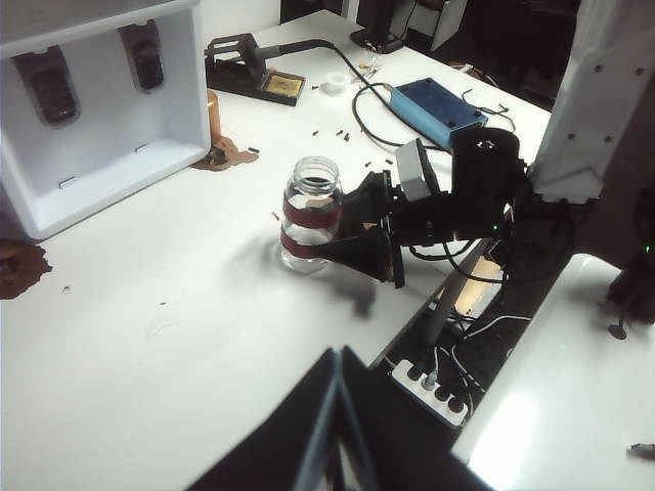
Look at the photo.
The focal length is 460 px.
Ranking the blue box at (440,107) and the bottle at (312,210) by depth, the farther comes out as the blue box.
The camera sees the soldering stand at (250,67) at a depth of 30.5 inches.
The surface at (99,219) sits 21.9 inches from the camera.
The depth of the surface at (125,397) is 16.7 inches.
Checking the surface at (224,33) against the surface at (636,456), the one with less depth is the surface at (636,456).
